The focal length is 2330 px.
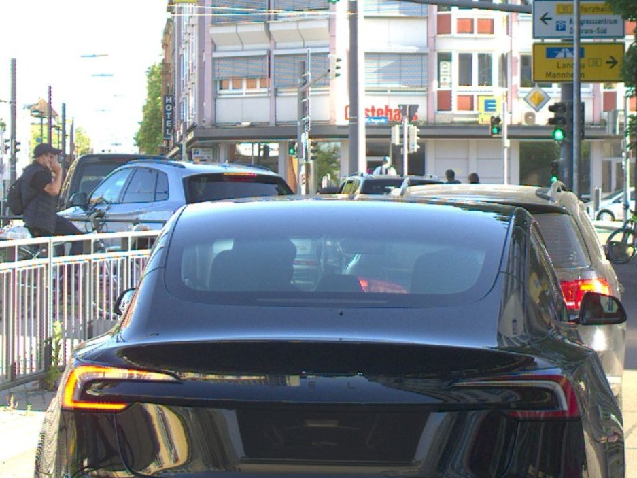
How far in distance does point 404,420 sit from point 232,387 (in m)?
0.51

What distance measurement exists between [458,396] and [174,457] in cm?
84

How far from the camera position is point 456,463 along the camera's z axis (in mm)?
6623

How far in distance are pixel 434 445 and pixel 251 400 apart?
537 mm

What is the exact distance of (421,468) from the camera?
6.37 m

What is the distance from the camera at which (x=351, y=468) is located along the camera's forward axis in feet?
21.7

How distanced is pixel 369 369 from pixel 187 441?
0.56m

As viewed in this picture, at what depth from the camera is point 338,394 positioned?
6.60 m

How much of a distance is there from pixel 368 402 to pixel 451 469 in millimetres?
303

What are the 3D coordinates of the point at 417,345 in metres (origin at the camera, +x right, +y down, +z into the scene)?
(0.28, 0.30, 6.66)

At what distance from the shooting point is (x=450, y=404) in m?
6.65

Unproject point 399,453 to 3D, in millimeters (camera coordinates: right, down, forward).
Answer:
(230, 604, 6633)

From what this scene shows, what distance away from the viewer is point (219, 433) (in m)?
6.66

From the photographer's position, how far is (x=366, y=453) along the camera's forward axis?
6624 millimetres

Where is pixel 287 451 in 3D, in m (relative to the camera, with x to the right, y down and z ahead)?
(-0.09, 0.60, 6.64)

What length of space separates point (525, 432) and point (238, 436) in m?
0.88

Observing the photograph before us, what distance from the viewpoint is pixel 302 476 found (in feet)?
21.7

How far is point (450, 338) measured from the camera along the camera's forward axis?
675 cm
